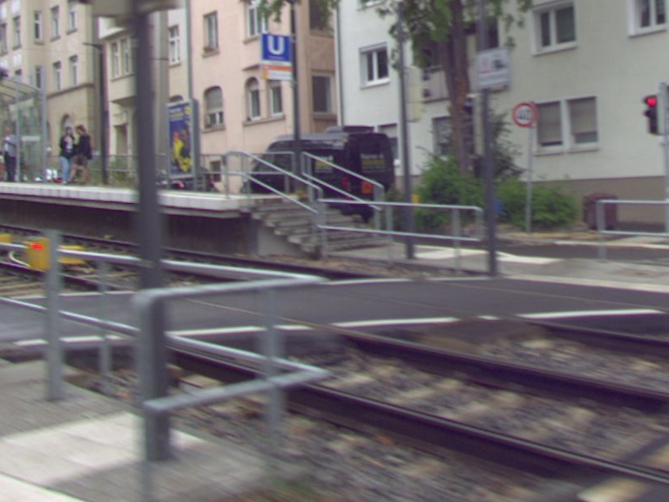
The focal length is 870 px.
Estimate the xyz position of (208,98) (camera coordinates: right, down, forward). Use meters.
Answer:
(-5.67, -6.76, 39.93)

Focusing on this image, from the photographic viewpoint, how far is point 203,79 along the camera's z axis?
1571 inches

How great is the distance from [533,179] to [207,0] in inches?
812

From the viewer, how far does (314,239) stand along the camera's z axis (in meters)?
16.2

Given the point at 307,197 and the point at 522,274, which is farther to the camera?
the point at 307,197

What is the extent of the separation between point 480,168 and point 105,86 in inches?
1342

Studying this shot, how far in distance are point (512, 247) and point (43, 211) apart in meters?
12.7

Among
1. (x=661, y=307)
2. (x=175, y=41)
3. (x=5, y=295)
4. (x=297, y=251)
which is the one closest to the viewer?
(x=661, y=307)

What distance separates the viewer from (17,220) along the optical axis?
27.6m

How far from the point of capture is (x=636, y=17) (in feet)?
71.3

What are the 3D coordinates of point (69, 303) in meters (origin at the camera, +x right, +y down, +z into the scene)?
(-3.20, 0.59, 11.18)

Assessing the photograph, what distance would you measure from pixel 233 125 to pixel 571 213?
20.7 meters

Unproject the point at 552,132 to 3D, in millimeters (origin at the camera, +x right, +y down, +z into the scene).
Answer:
(6238, -3278, 24110)

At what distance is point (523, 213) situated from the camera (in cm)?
2099

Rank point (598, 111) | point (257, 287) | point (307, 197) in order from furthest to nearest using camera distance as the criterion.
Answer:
point (598, 111) → point (307, 197) → point (257, 287)

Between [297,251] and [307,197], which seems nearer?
[297,251]

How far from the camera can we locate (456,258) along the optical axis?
587 inches

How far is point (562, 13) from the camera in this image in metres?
23.5

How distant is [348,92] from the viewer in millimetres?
31234

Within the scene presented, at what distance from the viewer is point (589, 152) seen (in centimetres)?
2321

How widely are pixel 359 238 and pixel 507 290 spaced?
3765mm

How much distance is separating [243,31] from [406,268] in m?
25.1

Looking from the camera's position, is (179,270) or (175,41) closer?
(179,270)
